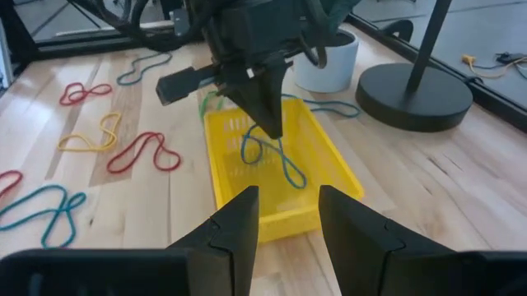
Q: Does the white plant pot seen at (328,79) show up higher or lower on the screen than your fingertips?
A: In the photo, the white plant pot seen at (328,79) appears higher than the fingertips.
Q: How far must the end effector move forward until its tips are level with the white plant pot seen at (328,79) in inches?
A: 13.1 in forward.
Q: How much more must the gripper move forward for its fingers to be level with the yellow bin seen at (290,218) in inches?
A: Looks like 3.5 in.
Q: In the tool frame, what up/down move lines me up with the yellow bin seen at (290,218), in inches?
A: It's 2.8 in down in the gripper's frame.
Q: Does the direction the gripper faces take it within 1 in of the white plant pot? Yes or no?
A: no
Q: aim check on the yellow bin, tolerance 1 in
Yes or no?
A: no
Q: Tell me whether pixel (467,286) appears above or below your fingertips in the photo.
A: Pixel (467,286) appears below the fingertips in the photo.
